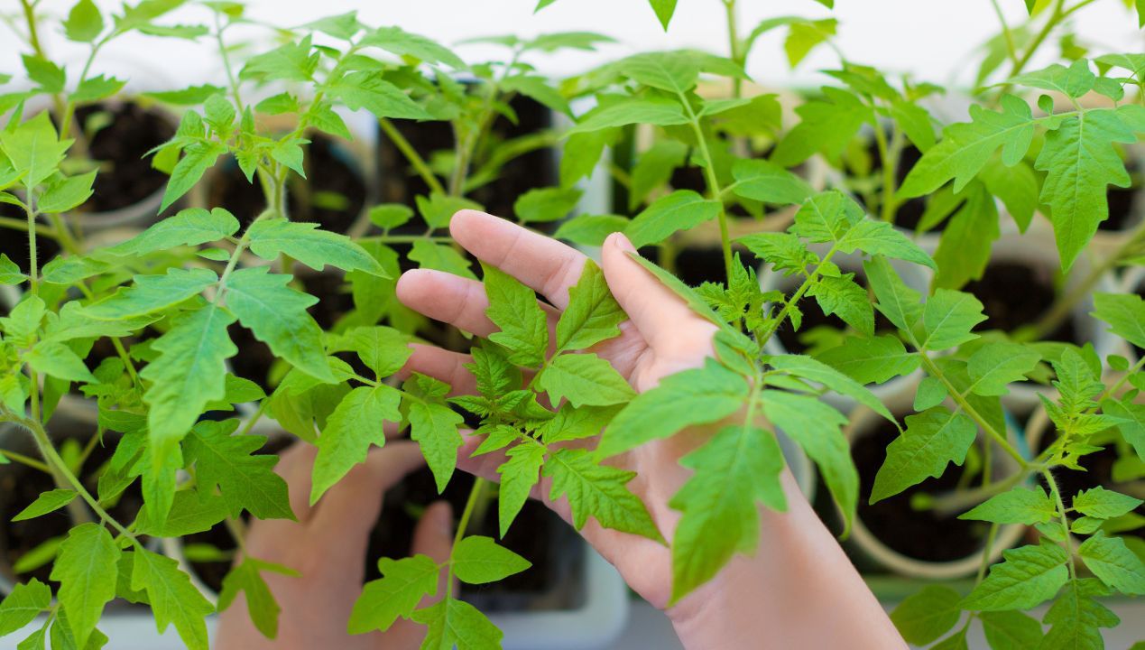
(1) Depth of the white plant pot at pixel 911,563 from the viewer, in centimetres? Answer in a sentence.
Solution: The range from the camera to the white plant pot at pixel 911,563 is 43.9 cm.
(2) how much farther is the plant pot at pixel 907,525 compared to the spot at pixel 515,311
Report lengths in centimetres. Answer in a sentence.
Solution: The front-to-back separation from the spot at pixel 515,311 back to the plant pot at pixel 907,525 is 17.4 cm.
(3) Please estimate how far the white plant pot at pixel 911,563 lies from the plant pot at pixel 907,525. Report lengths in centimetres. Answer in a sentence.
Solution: The real-world distance between the white plant pot at pixel 911,563 and the plant pot at pixel 907,525 is approximately 4.1 cm.
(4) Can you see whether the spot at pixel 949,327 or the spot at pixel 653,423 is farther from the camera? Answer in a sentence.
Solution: When the spot at pixel 949,327 and the spot at pixel 653,423 are compared by camera distance, the farther is the spot at pixel 949,327.
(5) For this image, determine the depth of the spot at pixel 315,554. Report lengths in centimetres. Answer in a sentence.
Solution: The spot at pixel 315,554 is at a depth of 42.7 cm.
